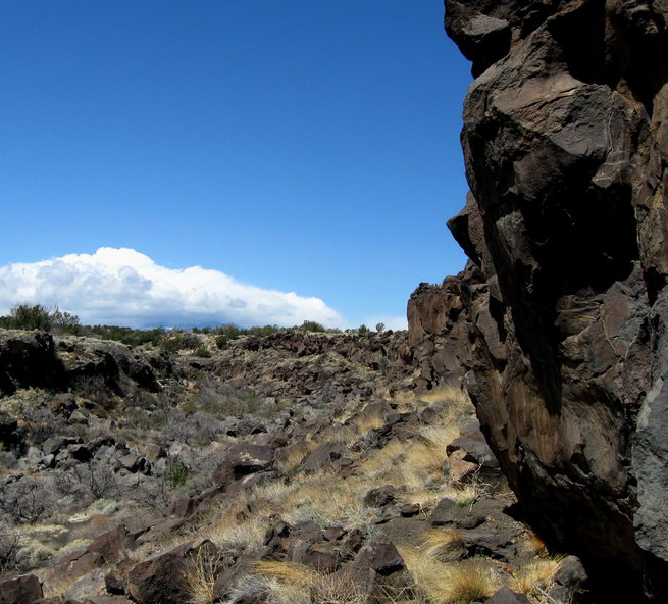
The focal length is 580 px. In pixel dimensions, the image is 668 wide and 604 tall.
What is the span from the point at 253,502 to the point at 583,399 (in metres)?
7.18

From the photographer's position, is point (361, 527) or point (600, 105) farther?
point (361, 527)

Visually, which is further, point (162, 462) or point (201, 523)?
point (162, 462)

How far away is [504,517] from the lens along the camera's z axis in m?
6.78

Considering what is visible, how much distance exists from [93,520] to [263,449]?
3991 millimetres

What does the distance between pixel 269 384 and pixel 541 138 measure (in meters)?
33.2

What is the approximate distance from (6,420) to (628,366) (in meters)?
19.4

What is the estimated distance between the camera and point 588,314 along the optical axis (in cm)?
401

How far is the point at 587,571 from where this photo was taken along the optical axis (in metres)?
4.83

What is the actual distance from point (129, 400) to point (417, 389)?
13426mm

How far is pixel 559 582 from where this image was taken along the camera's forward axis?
4.84 metres

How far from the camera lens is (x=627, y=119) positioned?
3638mm

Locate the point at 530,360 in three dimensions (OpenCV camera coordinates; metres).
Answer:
(1.69, 0.50, 5.01)

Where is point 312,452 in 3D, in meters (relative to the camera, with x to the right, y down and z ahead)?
(-0.49, 3.41, 13.22)

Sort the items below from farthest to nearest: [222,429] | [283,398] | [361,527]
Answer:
[283,398]
[222,429]
[361,527]

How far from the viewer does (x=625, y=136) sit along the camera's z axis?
364cm

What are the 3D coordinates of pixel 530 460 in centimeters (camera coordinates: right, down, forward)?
(174, 140, 516)

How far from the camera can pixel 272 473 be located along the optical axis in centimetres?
1186

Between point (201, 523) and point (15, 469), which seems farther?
point (15, 469)

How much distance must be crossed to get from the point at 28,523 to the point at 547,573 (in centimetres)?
1098

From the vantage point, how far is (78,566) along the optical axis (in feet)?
27.7

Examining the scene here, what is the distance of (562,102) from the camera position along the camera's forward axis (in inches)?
157

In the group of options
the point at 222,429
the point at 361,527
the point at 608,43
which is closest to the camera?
the point at 608,43
